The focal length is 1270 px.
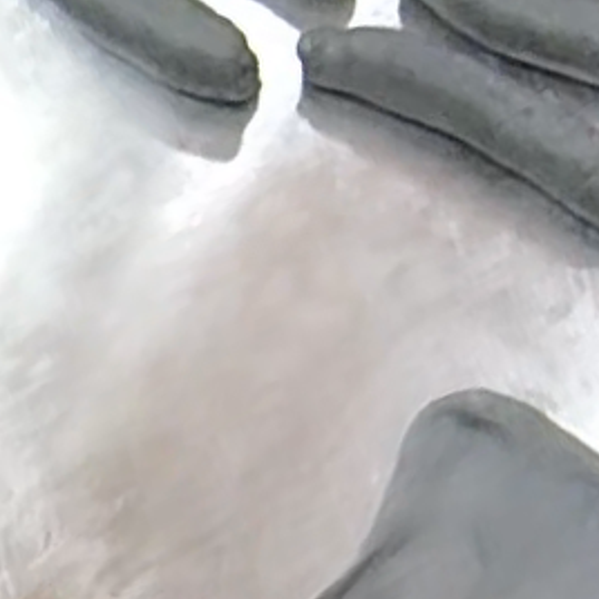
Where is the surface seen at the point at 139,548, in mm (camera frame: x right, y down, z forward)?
(-52, 81, 413)

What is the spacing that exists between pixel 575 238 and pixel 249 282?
4.70 inches

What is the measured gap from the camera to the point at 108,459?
0.43 meters

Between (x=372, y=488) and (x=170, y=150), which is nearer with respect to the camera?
(x=372, y=488)

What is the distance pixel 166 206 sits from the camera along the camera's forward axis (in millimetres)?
476

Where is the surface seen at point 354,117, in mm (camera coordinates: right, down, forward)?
(21, -69, 485)

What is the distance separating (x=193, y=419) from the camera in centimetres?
43.3

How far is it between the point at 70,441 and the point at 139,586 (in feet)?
0.19

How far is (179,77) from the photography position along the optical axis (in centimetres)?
48.7

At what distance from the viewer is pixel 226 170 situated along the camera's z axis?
48.1cm

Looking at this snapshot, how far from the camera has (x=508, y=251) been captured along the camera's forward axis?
458 millimetres

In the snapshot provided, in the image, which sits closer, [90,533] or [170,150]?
[90,533]

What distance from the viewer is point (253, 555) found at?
409 mm

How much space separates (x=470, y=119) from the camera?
46.5cm

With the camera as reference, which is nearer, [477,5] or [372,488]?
[372,488]

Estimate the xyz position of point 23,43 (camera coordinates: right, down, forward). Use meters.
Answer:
(-0.108, -0.100, 0.505)

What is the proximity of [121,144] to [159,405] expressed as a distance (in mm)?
111

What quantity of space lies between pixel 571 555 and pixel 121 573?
0.472ft

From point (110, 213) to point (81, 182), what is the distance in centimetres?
1.8

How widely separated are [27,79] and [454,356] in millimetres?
201

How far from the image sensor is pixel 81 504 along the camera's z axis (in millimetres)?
421
